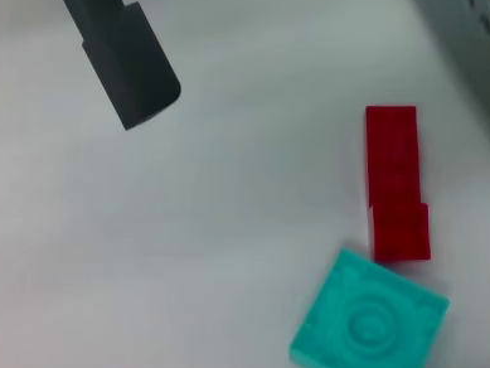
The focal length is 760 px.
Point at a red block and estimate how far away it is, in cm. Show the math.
Pixel: (394, 182)
Opposite edges: (367, 185), (419, 182)
Size in the image = √((419 − 367)² + (185 − 182)²) = 52 px
Physical size ≈ 1.5 cm
Distance = focal length × physical size ÷ size in the image = 760 × 1.5 ÷ 52 = 21.9 cm
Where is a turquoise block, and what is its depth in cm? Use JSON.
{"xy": [372, 327], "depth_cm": 19.8}
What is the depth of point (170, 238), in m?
0.221
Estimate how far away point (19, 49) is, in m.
0.260
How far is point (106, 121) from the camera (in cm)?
24.3
